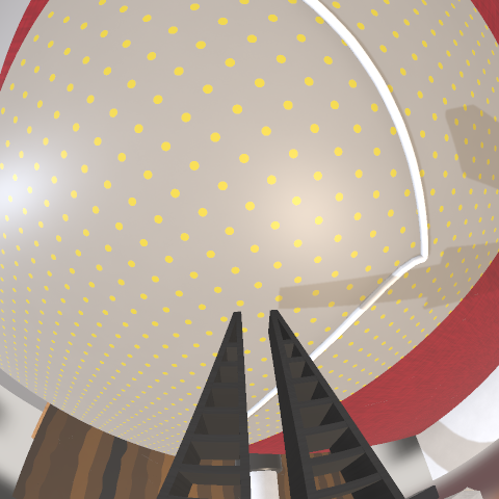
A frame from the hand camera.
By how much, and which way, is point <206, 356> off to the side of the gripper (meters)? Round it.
0.03 m left
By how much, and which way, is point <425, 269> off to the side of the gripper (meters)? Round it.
0.13 m right
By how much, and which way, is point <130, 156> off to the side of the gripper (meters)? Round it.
0.06 m left
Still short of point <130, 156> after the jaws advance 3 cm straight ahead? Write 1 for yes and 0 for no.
0
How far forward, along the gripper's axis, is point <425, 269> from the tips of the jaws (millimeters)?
19 mm
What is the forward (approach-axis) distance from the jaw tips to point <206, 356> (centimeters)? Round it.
2 cm
